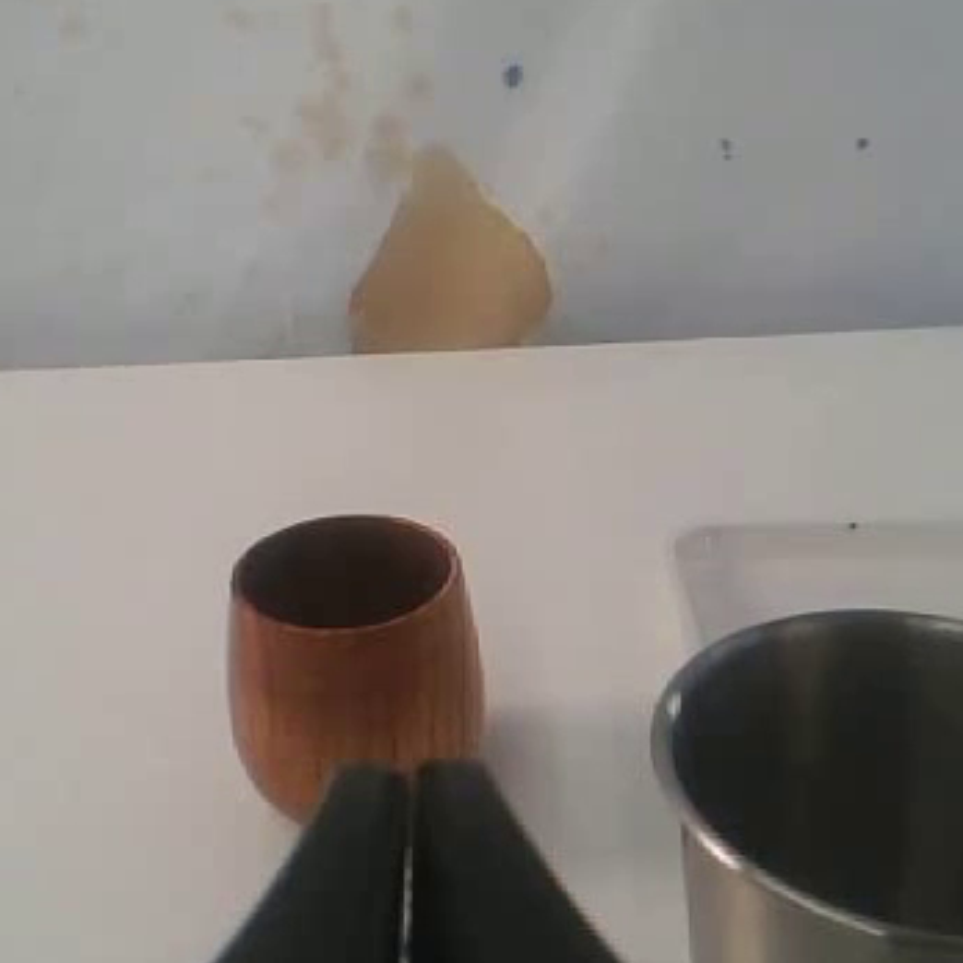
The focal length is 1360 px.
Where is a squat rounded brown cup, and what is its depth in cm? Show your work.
Pixel: (350, 662)
Opposite edges: (231, 680), (476, 650)
Size in pixels = √((476 - 231)² + (680 - 650)²) = 247 px
Physical size ≈ 6.8 cm
Distance = focal length × physical size / size in pixels = 1360 × 6.8 / 247 = 37.4 cm
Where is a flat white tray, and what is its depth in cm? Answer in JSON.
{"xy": [806, 579], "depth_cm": 51.1}
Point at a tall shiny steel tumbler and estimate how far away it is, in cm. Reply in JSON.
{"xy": [931, 842], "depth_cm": 32.3}
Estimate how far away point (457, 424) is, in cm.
63.9
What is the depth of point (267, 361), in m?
0.724
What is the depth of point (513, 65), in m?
0.650
